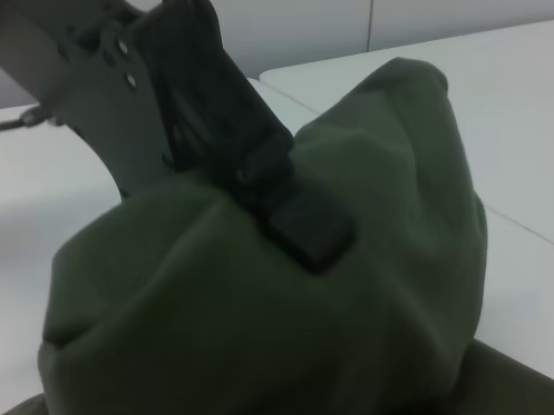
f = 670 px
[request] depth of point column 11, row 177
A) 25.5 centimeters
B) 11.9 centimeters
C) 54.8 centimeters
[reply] C) 54.8 centimeters
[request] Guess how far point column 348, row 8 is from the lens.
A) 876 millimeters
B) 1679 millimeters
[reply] A) 876 millimeters
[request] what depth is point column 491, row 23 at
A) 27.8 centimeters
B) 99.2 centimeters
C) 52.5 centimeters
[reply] B) 99.2 centimeters
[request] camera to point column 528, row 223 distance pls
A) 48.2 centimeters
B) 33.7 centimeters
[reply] A) 48.2 centimeters
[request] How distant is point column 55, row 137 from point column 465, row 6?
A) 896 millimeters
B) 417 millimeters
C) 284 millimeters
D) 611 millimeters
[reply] D) 611 millimeters
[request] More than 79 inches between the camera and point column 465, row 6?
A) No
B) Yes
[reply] A) No
